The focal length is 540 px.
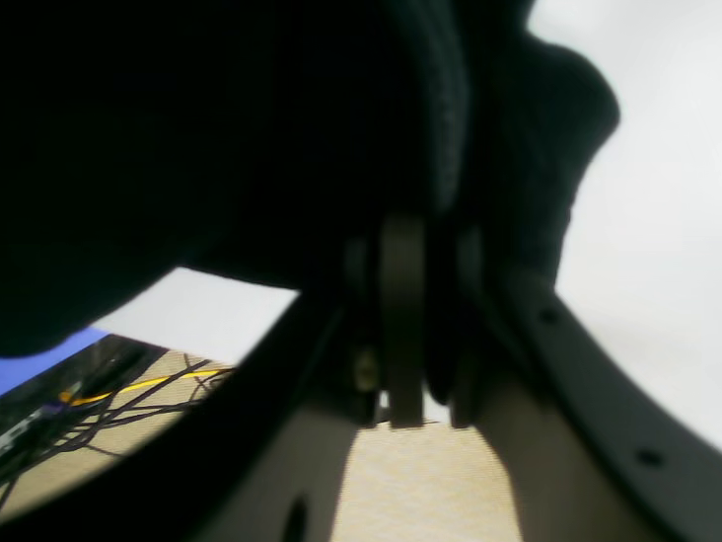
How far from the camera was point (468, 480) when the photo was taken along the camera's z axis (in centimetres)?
110.4

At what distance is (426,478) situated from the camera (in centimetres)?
112.2

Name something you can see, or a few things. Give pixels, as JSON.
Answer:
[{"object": "dark cloth", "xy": [95, 108]}]

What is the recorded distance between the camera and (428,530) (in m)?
1.169

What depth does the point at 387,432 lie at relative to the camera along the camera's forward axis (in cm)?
110.4
